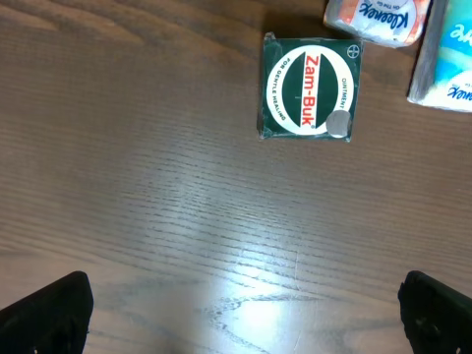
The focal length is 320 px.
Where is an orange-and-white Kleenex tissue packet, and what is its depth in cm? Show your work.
Position in the image: (384, 21)
Edges: (325, 23), (423, 23)
Size in the image = 423 - 325 = 98 px
Actual size ≈ 5.5 cm
Depth = focal length · actual size / size in the image = 320 · 5.5 / 98 = 18.0 cm
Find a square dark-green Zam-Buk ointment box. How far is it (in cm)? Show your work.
Position in the image: (311, 78)
Edges: (305, 138), (313, 38)
Size in the image = √((313 - 305)² + (138 - 38)²) = 100 px
Actual size ≈ 6.1 cm
Depth = focal length · actual size / size in the image = 320 · 6.1 / 100 = 19.5 cm
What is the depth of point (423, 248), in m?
0.256
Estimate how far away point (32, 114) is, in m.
0.236
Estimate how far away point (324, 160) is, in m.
0.238
